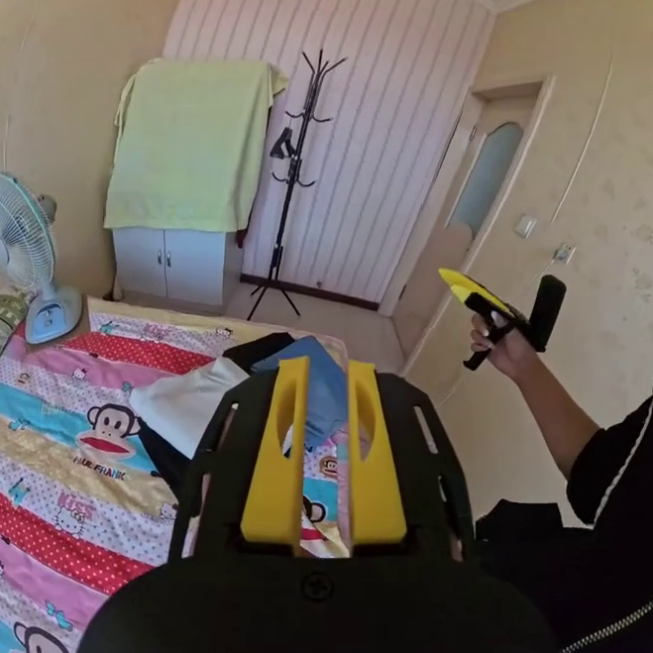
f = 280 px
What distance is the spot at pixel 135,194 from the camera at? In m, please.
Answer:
Roughly 1.38 m
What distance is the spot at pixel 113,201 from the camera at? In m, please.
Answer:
Roughly 1.36 m
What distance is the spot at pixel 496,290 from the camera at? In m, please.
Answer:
Roughly 1.35 m
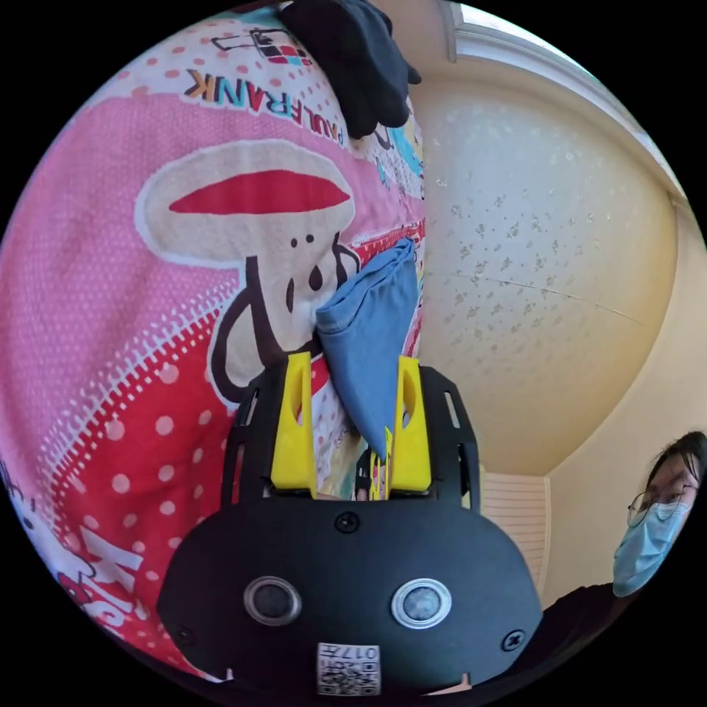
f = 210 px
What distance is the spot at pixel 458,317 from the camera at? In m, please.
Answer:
Roughly 1.29 m
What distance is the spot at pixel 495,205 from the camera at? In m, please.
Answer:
Roughly 0.79 m
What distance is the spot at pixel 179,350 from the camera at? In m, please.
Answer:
Roughly 0.07 m
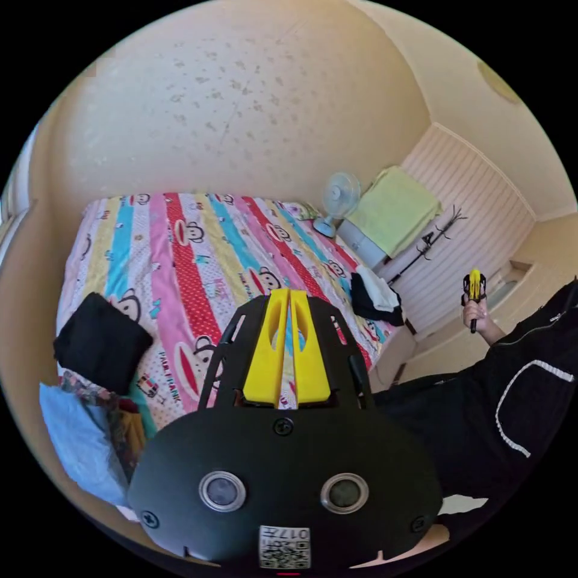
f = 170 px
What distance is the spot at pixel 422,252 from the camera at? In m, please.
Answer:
Roughly 2.03 m
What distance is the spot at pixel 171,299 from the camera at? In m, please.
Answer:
Roughly 0.57 m
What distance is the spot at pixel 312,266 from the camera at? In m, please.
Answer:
Roughly 1.16 m
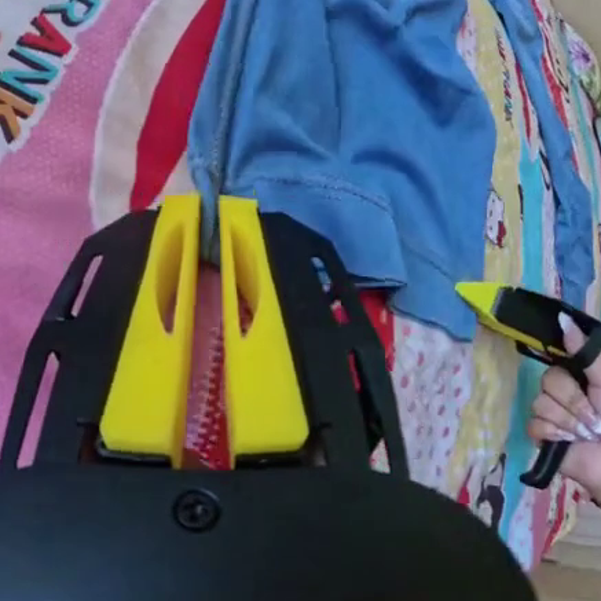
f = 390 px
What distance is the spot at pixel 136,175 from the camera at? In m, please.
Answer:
Roughly 0.14 m
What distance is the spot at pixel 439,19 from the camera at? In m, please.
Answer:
Roughly 0.28 m
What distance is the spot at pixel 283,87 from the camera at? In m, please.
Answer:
Roughly 0.17 m
